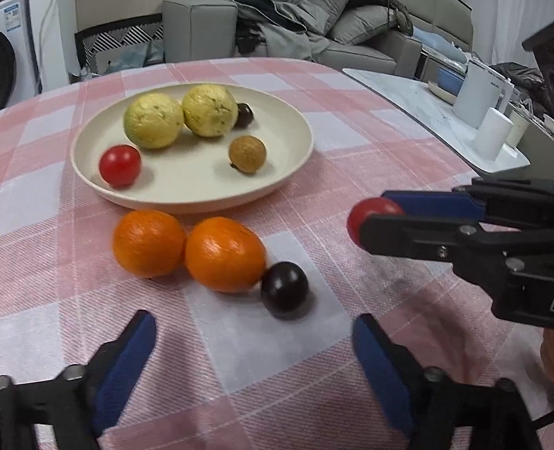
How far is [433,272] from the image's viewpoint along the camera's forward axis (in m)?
0.176

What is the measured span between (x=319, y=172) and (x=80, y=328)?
7.99 inches

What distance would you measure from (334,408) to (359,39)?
5.610 ft

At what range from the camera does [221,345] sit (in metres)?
0.124

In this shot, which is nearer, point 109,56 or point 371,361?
point 371,361

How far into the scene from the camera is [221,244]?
4.82 inches

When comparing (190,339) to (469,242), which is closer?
(469,242)

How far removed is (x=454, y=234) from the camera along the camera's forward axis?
98 mm

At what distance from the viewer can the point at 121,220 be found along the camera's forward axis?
0.407ft

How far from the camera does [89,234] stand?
154 millimetres

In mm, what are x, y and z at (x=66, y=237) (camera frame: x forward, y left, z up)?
(148, 136, -7)

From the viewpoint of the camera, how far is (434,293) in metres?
0.164

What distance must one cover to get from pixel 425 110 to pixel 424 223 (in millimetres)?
786

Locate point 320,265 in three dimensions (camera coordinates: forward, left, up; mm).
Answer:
(166, -26, -24)

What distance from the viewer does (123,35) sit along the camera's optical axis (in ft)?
3.925

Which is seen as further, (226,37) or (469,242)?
(226,37)

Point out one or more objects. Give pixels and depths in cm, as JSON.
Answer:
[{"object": "plum", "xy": [285, 288], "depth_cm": 12.8}]

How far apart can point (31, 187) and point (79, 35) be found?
5.153ft
